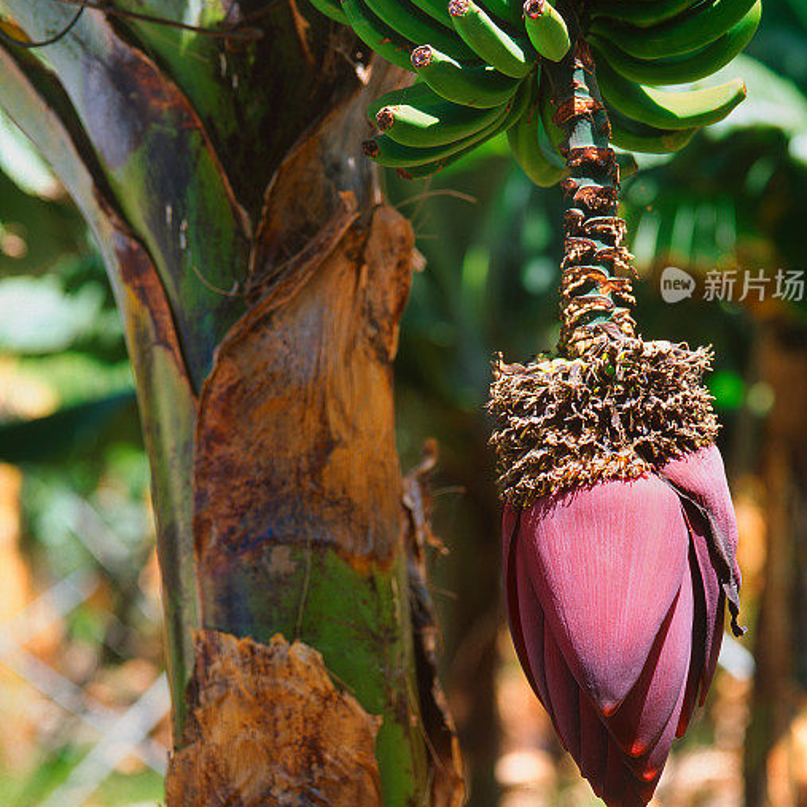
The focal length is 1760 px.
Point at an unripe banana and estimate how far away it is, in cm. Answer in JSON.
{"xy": [699, 18], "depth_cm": 147.7}
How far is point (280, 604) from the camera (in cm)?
164.8
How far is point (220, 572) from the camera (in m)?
1.658
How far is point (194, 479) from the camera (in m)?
1.669
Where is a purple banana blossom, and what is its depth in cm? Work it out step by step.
Position in the image: (624, 615)
Opposite edges: (599, 796), (647, 475)
Size in pixels = sqrt((647 - 599)^2 + (796 - 475)^2) = 325 px
True size ≈ 24.7 cm
Distance = focal length * true size / size in pixels = 1760 * 24.7 / 325 = 133.8 cm
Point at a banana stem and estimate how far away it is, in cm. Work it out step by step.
Position in the image: (589, 214)
Opposite edges: (576, 45), (583, 354)
Size in pixels = sqrt((583 - 576)^2 + (354 - 45)^2) = 309 px
True size ≈ 24.7 cm
Distance = focal length * true size / size in pixels = 1760 * 24.7 / 309 = 140.7 cm
